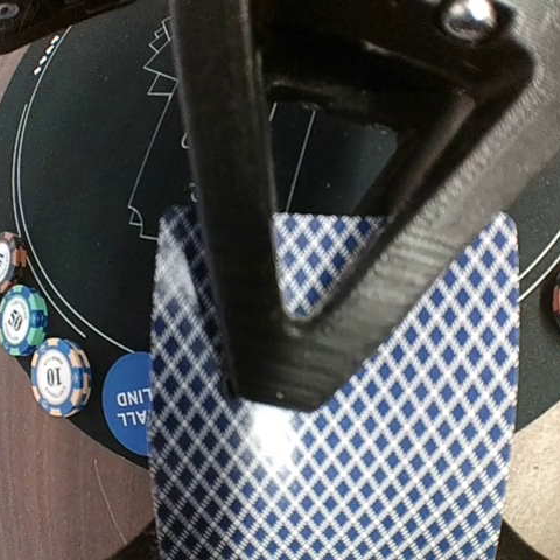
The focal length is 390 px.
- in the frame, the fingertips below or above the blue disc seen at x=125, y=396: below
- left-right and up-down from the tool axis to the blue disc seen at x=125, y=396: 95 millimetres to the left; 25 millimetres down
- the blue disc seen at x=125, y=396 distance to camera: 163 millimetres
